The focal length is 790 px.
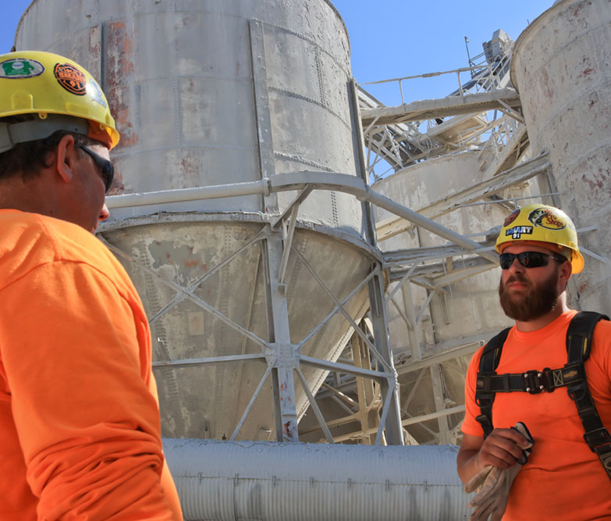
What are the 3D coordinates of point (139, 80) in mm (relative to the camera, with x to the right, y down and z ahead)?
(-2116, -2285, 10023)

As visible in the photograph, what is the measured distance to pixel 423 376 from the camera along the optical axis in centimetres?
1808

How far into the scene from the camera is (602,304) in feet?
36.5

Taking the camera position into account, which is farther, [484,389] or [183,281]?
[183,281]

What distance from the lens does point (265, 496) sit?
6.77 meters

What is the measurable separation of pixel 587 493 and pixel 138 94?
8407 millimetres

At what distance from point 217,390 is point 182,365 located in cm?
94

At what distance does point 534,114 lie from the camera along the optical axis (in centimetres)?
1290

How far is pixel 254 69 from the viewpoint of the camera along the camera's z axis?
33.8 feet

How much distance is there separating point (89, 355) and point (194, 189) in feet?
23.4

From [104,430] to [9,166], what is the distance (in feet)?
2.39

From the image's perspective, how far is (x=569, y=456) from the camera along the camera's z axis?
278cm

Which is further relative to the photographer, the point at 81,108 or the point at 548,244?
the point at 548,244

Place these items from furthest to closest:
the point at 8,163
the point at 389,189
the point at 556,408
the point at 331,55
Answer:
the point at 389,189 → the point at 331,55 → the point at 556,408 → the point at 8,163

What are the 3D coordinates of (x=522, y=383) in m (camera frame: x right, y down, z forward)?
(0.82, 0.47, 2.98)

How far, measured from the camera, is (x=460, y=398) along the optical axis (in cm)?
1759

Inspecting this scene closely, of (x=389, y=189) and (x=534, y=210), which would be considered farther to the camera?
(x=389, y=189)

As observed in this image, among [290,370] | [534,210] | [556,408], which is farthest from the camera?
[290,370]

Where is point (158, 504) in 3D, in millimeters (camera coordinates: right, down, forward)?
(-256, 425, 1369)

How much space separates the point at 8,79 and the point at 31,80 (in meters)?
0.05

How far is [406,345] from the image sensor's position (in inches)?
735

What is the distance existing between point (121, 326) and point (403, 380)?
17382mm

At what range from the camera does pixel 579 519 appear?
8.82 ft
